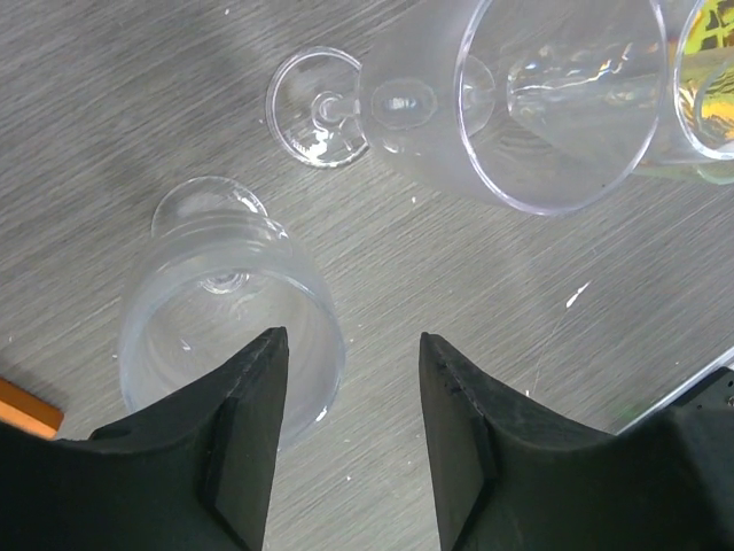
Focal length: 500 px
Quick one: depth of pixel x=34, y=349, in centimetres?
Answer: Roughly 27.6 cm.
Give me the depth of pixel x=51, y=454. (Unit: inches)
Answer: Roughly 1.6 in.
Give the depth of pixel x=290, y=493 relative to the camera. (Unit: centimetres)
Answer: Roughly 35.9 cm.
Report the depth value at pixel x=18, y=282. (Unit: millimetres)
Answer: Roughly 264 mm.
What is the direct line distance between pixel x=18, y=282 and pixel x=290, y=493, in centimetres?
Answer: Roughly 22.5 cm.
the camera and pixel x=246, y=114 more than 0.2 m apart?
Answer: Yes.
